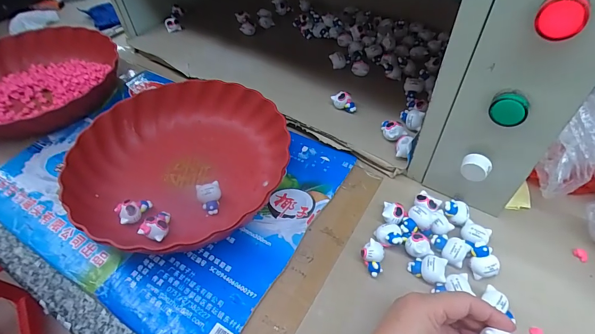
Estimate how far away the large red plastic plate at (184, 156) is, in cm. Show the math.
Edges: (64, 164), (288, 164)
Actual span ~ 26.8 cm
Span in the image = 288 - 64 = 224 px
Focal length ~ 340 px
Distance = focal length * actual span / span in the image = 340 * 26.8 / 224 = 40.7 cm
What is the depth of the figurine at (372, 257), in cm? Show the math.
Edges: (368, 241), (382, 272)
Actual span ~ 3.3 cm
Span in the image = sqrt((382 - 368)**2 + (272 - 241)**2) = 34 px
Distance = focal length * actual span / span in the image = 340 * 3.3 / 34 = 33.0 cm
